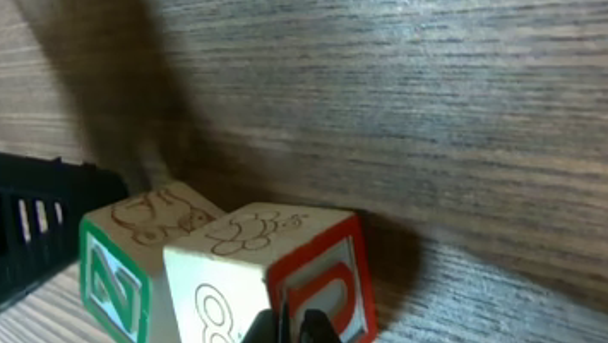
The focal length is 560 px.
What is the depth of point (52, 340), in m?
0.253
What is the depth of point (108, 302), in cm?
13.3
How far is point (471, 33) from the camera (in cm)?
9.1
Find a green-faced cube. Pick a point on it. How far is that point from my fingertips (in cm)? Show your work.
Where the fingertips would meet: pixel (293, 336), depth ≈ 9.5 cm
Green-faced cube: pixel (125, 230), depth ≈ 13.2 cm
Forward = object depth - fingertip depth = 13.2 - 9.5 = 3.7 cm
Right of the fingertips ≈ -4.0 cm
Down from the fingertips ≈ -1.1 cm
Straight-line distance = sqrt(forward^2 + right^2 + down^2) = sqrt(3.7^2 + (-4.0)^2 + (-1.1)^2) = 5.6 cm
